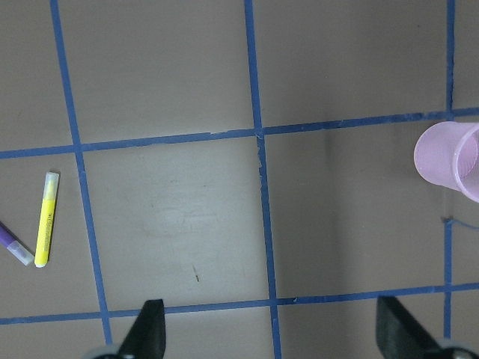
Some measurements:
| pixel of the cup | (x=449, y=160) |
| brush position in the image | Brush not found. |
